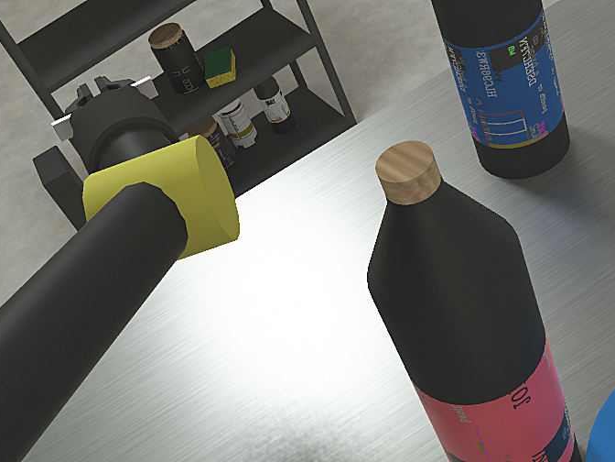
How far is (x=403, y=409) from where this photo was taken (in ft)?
2.434

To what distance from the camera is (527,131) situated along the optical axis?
829mm

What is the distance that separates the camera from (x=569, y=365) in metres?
0.716

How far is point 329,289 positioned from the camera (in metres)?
0.859

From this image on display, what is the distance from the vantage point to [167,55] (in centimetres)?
206.8

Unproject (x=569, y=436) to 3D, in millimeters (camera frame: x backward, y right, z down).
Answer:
(-613, 174, 136)

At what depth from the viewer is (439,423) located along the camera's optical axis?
0.578m

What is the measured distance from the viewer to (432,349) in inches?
19.95

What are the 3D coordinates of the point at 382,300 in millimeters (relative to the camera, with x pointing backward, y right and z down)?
(-507, 41, 38)

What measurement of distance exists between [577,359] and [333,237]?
0.277 metres

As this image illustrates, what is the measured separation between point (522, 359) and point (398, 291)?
0.295 feet

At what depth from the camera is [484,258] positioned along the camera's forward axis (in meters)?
0.483

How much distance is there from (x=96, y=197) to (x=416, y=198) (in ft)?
0.771

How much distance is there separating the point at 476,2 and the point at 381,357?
300 millimetres

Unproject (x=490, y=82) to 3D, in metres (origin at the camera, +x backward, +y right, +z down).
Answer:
(-0.793, 0.156, -0.126)

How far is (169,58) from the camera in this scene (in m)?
2.073

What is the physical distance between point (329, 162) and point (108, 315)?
521mm
